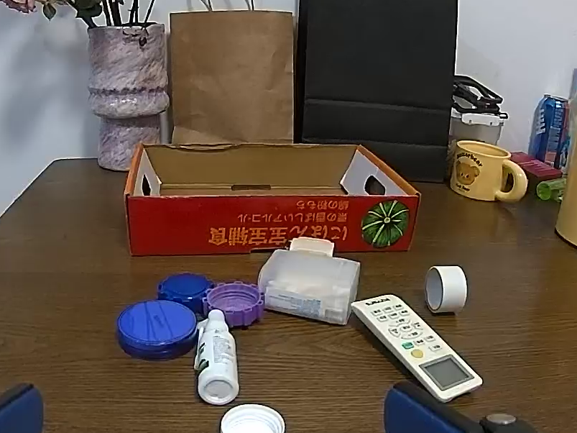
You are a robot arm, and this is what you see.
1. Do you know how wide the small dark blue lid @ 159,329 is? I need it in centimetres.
That'd be about 6.4 cm.
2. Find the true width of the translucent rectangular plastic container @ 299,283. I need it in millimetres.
I'd put it at 85 mm.
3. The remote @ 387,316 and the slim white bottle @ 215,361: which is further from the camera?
It would be the remote.
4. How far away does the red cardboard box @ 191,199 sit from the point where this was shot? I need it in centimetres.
Somewhere near 55.3 cm.
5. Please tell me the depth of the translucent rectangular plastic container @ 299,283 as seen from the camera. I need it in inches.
Its depth is about 18.2 in.
